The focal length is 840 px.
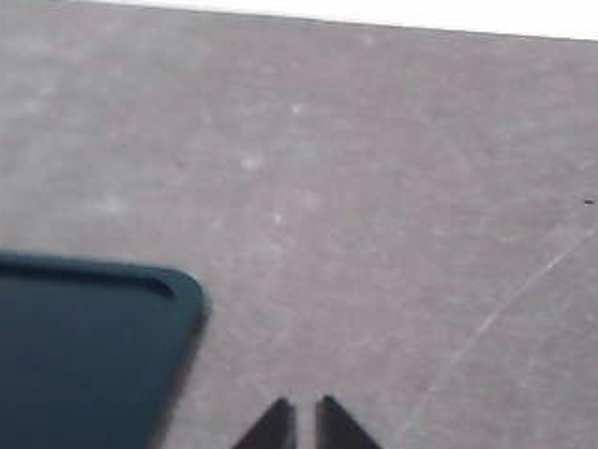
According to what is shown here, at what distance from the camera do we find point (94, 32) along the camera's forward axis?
2.165ft

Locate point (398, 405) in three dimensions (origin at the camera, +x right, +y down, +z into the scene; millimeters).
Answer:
(37, 68, 317)

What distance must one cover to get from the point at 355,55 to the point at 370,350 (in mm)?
351

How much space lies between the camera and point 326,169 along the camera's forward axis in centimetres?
48.0

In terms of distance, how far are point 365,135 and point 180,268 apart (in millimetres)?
182

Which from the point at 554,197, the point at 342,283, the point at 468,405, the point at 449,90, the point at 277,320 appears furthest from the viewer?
the point at 449,90

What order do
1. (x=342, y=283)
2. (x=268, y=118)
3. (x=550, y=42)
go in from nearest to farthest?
(x=342, y=283)
(x=268, y=118)
(x=550, y=42)

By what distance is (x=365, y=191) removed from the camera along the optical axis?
45.9 centimetres

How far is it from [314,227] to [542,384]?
0.464 feet

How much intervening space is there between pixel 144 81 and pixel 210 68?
0.170ft

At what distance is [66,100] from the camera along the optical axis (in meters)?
0.55

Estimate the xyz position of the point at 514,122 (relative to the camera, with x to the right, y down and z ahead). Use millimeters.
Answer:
(140, -66, 547)

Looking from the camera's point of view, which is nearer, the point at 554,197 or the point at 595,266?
the point at 595,266

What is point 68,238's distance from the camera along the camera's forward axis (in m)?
0.40

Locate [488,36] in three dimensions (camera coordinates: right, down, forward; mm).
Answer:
(157, -156, 700)

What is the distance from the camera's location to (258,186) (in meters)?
0.46

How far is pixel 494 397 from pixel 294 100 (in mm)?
295

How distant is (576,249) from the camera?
0.42 meters

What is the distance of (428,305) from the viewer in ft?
1.22

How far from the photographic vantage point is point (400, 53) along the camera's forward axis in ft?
2.14

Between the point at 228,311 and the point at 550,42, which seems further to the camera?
the point at 550,42

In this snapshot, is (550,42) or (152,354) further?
(550,42)

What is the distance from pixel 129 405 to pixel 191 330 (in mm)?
48
